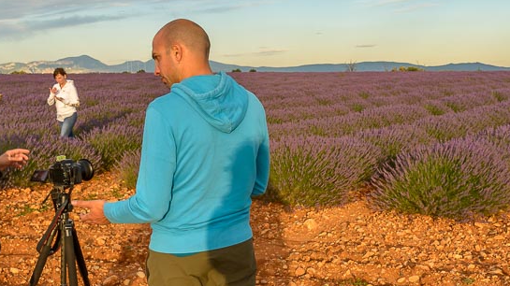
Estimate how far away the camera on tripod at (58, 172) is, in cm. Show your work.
Edge pixels: (33, 173), (94, 173)
True size ≈ 25.1 cm
Apparent size = 94 - 33 = 61 px
Focal length ≈ 600 px
Distance from the camera = focal length × true size / apparent size = 600 × 25.1 / 61 = 246.9 cm
